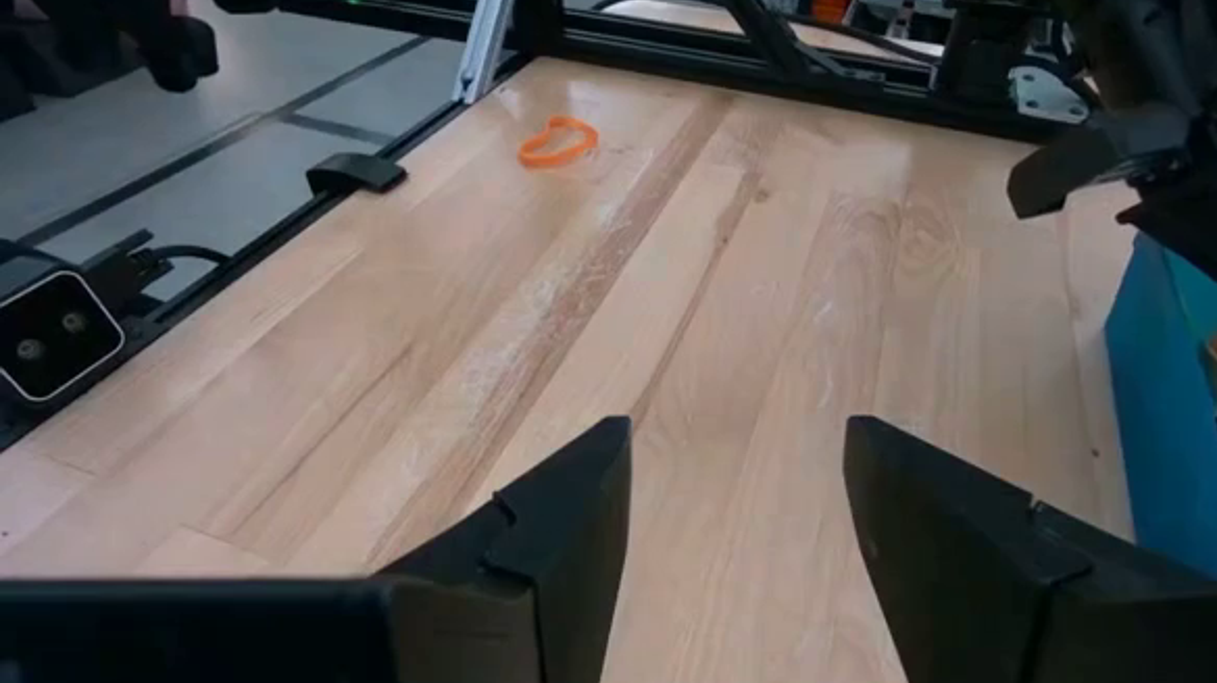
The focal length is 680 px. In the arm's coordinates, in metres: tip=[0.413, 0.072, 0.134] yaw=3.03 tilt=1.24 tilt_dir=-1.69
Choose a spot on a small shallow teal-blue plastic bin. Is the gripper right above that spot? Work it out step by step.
Small shallow teal-blue plastic bin: pixel (1205, 521)
Going straight down, the gripper lands: below the picture
Offset right in the picture ~ 0.166 m
Offset up in the picture ~ 0.056 m
Picture right, in the arm's axes = (cos(yaw), sin(yaw)) = (cos(3.03), sin(3.03)) = (-0.994, 0.111)
Picture up, in the arm's axes = (-sin(yaw), cos(yaw)) = (-0.111, -0.994)
Move = offset right * picture right + offset up * picture up = 0.166 * (-0.994, 0.111) + 0.056 * (-0.111, -0.994) = (-0.171, -0.037) m
Target = tip + move = (0.413, 0.072) + (-0.171, -0.037) = (0.242, 0.035) m
Length of the move = sqrt((-0.171)**2 + (-0.037)**2) = 0.175 m
Lined up (within 0.02 m)? 0.175 >= 0.02, so no
